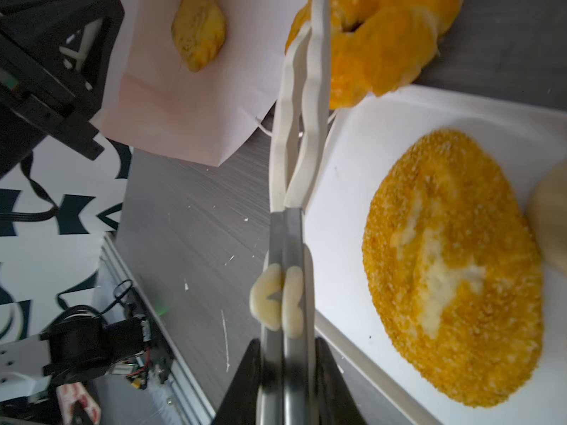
Input: Order the spot at [106, 157] and the spot at [110, 81] by distance to the camera: which is closest?
Output: spot at [110, 81]
Input: Would you say the spot at [53, 70] or the spot at [187, 356] is farther from the camera?
Output: spot at [187, 356]
Input: What is the Euclidean distance between the spot at [187, 356] and the spot at [110, 81]? [centimeters] Just the number.
Output: 38.0
Input: Next, the distance between the spot at [106, 157] and the spot at [528, 78]. [centimeters] Just the number.
Output: 73.6
Input: Which has the larger depth value, the spot at [501, 325] or the spot at [528, 78]?
Output: spot at [528, 78]
Input: distance the spot at [488, 250] and the spot at [501, 325]
[centimeters] Just the number.
Output: 3.9
Input: Depth estimate for the spot at [488, 250], please. [centimeters] Just the number.
Output: 12.9
